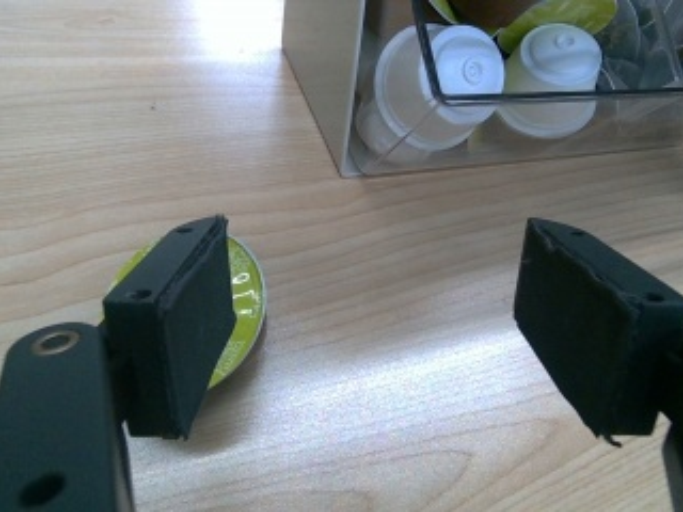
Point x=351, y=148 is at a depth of 0.23 metres.
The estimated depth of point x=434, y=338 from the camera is 0.19 metres.
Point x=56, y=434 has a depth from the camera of 0.05 metres.
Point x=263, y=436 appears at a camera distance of 0.16 metres.
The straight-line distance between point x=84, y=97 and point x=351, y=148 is 0.14 metres.
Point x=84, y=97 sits 0.24 metres from the camera.
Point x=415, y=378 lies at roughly 0.18 metres from the camera.
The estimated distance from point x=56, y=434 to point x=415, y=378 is 0.14 metres.
